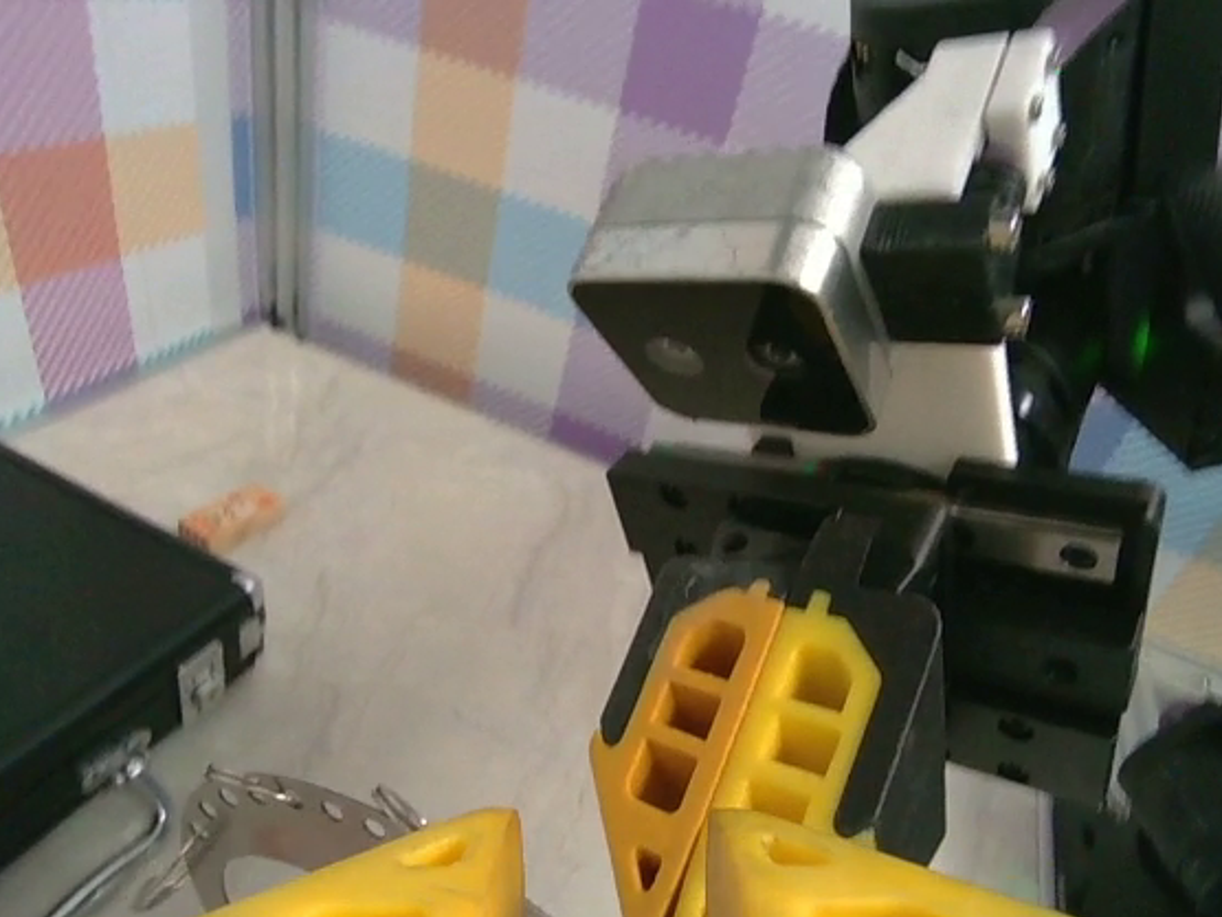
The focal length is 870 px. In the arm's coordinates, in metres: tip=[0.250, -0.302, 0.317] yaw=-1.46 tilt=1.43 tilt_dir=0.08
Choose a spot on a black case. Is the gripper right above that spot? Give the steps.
Black case: pixel (80, 632)
Spot straight below the gripper: below the image
Error right in the image ≈ -0.201 m
Error up in the image ≈ 0.241 m
Image right, in the arm's axes = (cos(yaw), sin(yaw)) = (cos(-1.46), sin(-1.46)) = (0.111, -0.994)
Image up, in the arm's axes = (-sin(yaw), cos(yaw)) = (0.994, 0.111)
Move = error right × image right + error up × image up = -0.201 × (0.111, -0.994) + 0.241 × (0.994, 0.111) = (0.217, 0.227) m
Target = tip + move = (0.250, -0.302) + (0.217, 0.227) = (0.467, -0.075) m
Length of the move = √(0.217² + 0.227²) = 0.314 m
Lined up (within 0.02 m)? 0.314 ≥ 0.02, so no
